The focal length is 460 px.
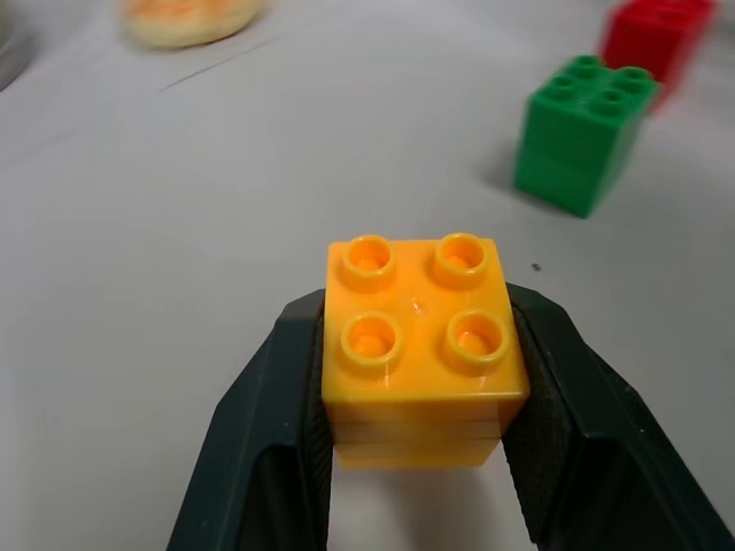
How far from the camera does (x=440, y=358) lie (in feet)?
0.23

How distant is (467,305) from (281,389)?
0.03 meters

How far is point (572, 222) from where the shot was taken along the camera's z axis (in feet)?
0.52

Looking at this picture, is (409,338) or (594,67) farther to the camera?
(594,67)

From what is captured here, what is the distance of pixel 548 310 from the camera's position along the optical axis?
3.07 inches

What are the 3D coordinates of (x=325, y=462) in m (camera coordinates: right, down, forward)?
(-0.007, 0.029, 0.070)

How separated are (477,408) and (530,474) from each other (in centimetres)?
1.4

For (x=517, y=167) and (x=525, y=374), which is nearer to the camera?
(x=525, y=374)

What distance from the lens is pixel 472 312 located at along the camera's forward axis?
2.84 inches

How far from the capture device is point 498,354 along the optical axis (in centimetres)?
6.8

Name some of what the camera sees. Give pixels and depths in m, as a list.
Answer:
- orange-yellow cube (419, 348): 0.073 m

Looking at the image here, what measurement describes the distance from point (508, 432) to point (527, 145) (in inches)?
4.23

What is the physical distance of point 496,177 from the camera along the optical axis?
0.18m

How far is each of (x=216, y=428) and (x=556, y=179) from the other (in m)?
0.14

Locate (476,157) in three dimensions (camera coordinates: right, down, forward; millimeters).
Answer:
(44, -49, 185)

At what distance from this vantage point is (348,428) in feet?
0.25

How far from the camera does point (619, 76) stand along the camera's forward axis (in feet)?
0.48

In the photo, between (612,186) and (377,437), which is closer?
(377,437)
